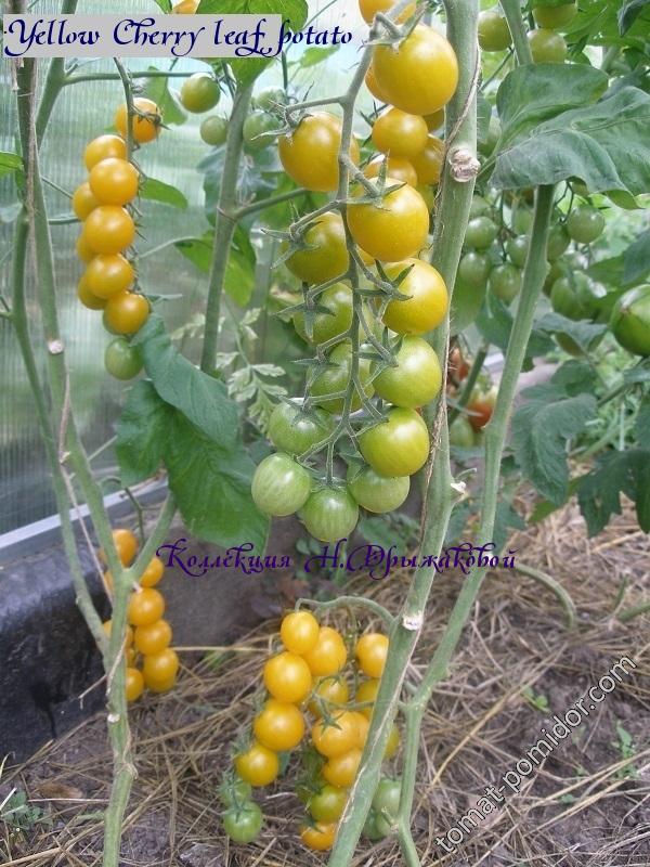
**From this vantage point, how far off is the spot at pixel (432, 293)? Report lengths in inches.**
14.0 inches.

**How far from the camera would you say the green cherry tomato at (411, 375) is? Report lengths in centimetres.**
Estimated at 36.2 centimetres.

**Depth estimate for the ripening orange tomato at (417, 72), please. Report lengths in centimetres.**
Approximately 33.4 centimetres.

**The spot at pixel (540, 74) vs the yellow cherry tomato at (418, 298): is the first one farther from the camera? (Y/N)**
Y

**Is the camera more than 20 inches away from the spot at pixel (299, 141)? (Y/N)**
N

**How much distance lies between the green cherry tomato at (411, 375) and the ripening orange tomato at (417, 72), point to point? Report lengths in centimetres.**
About 10.0 centimetres, straight-line.

